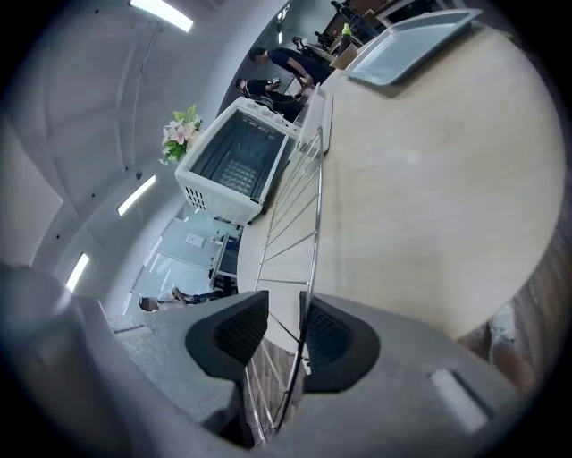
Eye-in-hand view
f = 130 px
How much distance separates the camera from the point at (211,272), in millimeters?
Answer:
2847 millimeters
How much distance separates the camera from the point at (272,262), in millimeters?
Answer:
228 millimeters
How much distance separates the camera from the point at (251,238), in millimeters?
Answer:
457 millimeters
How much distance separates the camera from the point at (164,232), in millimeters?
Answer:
2926 millimeters
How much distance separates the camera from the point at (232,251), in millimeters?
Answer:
3447 millimeters
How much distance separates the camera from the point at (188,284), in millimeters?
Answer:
2586 millimeters
